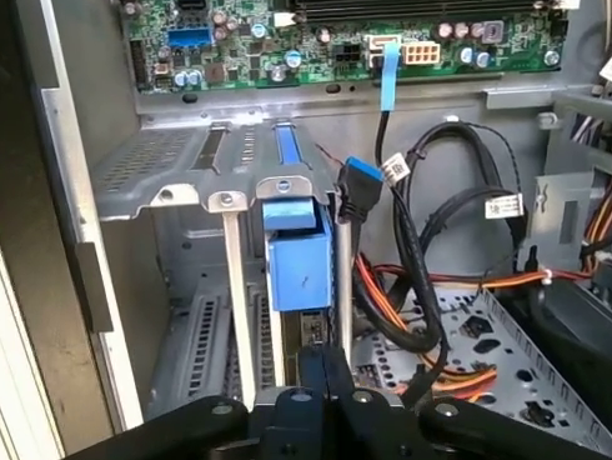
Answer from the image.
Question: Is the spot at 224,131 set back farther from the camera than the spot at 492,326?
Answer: nope

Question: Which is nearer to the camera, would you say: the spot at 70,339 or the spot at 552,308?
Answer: the spot at 70,339

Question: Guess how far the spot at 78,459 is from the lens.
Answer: 9.1 cm

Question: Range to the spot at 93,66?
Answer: 21.6 cm

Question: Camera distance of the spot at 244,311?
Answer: 17.8 cm

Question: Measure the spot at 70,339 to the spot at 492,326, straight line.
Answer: 26.0 cm

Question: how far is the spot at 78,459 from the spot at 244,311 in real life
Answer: 9.1 cm

